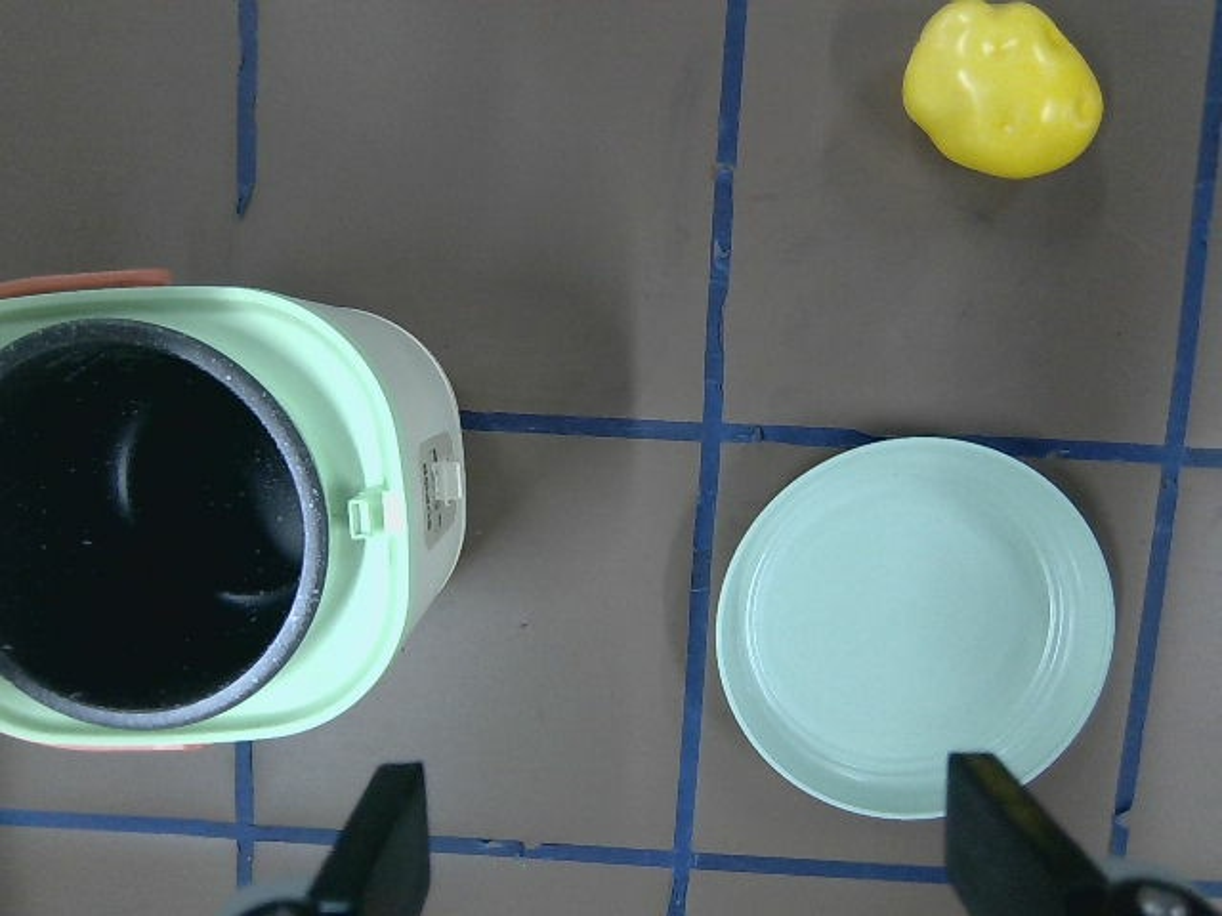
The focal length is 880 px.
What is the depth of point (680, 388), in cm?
46.1
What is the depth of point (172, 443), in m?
0.40
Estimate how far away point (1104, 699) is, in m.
0.48
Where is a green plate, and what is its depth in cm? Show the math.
Position in the image: (913, 615)
Edges: (730, 700), (1099, 549)
Span in pixels = √((1099 - 730)² + (700 - 549)²) = 399 px
Real span ≈ 20.4 cm
Distance from the camera = focal length · real span / span in pixels = 880 · 20.4 / 399 = 45.0 cm
